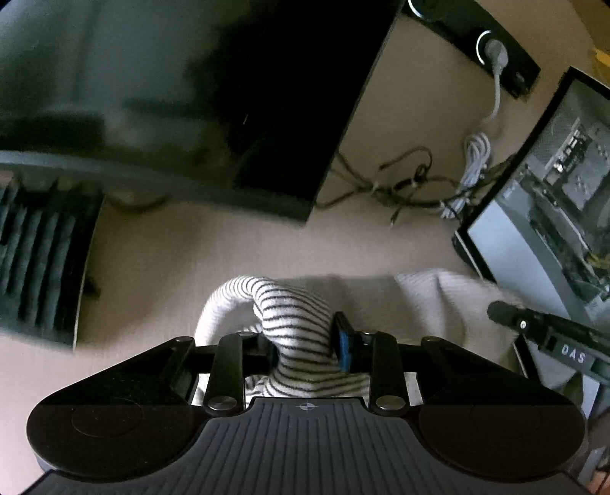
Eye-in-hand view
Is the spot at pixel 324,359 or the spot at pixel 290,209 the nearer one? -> The spot at pixel 324,359
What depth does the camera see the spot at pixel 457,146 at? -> 41.0 cm
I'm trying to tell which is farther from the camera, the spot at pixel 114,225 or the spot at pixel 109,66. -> The spot at pixel 114,225
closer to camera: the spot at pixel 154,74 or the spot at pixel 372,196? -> The spot at pixel 154,74
